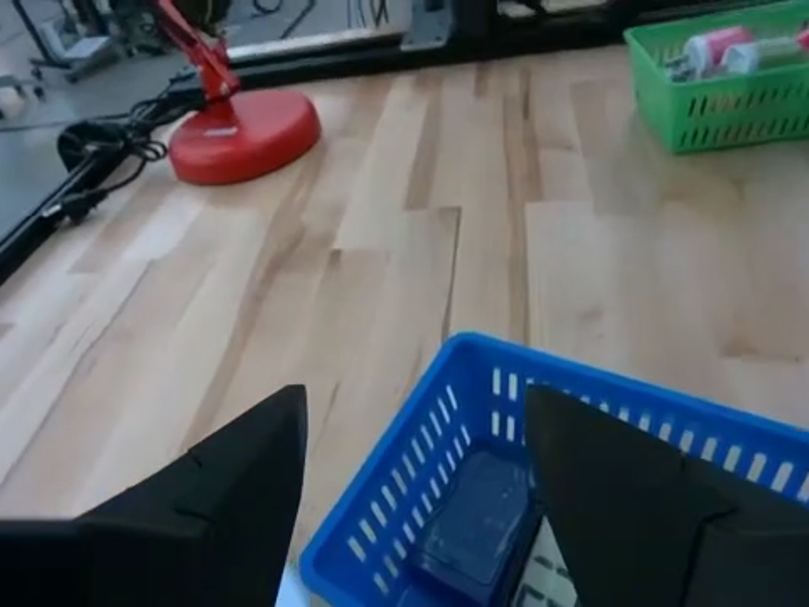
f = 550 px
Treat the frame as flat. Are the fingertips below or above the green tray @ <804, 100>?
below

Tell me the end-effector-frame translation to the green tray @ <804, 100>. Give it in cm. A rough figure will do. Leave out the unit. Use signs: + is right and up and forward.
(+27, +6, +28)

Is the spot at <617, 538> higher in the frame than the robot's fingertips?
no

